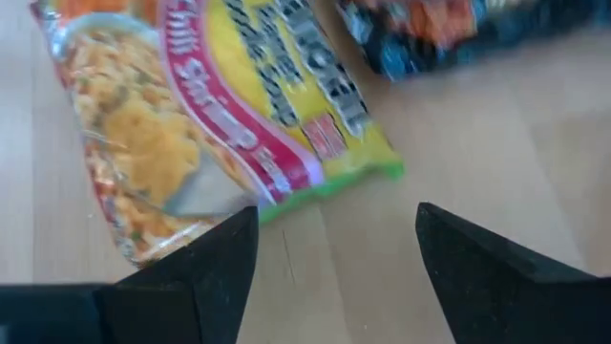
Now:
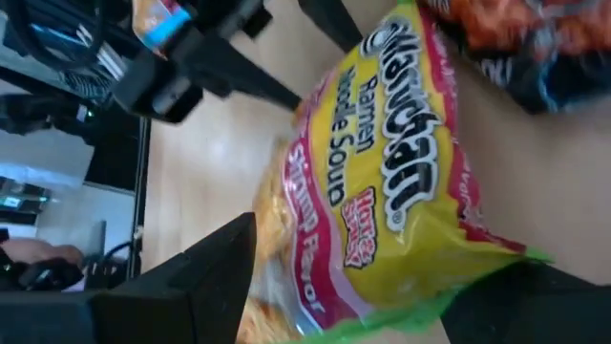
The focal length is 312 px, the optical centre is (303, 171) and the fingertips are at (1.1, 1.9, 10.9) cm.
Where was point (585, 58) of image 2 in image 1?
[415, 42]
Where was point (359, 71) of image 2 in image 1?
out of view
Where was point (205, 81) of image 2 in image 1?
out of view
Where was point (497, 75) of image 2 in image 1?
[360, 31]
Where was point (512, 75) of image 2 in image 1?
[370, 36]
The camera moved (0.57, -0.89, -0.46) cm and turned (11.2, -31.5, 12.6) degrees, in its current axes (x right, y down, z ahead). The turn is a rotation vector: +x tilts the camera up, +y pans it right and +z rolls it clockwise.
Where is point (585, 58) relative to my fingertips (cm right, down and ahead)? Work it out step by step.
In image 1: (415, 42)
Lens distortion: small
Without the rotation = (415, 42) rotated by (-11.2, 31.5, -12.6) degrees = (620, 21)
Parallax in y = 21 - 58 = -37 px
Pixels from centre = 21 - 171 = -150 px
Depth = (focal length * move down - pixels from centre * move ahead) / parallax = (312 * (-0.89) - (-150) * (-0.46)) / (-37) = (-277.68 - 69) / (-37) = -346.68 / (-37) = 9.4 cm
Right of the camera = (x - centre x) * depth / focal length = (585 - 303) * 9.4 / 312 = 8.5 cm
Down from the camera = (y - centre y) * depth / focal length = (58 - 171) * 9.4 / 312 = -3.4 cm
From the fingertips = (right, down, depth) - fingertips = (8.5, -3.4, 9.4) - (1.1, 1.9, 10.9) = (7.4, -5.3, -1.5) cm
If I closed now, would that point be between the fingertips? no
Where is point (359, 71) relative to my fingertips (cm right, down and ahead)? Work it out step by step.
In image 1: out of view, so can't triangulate
Depth ≈ 11.4 cm
Right of the camera = (x - centre x) * depth / focal length = (359 - 303) * 11.4 / 312 = 2.0 cm
Down from the camera = (y - centre y) * depth / focal length = (71 - 171) * 11.4 / 312 = -3.7 cm
From the fingertips = (right, down, depth) - fingertips = (2.0, -3.7, 11.4) - (1.1, 1.9, 10.9) = (0.9, -5.6, 0.5) cm
If I closed now, would that point be between the fingertips? no
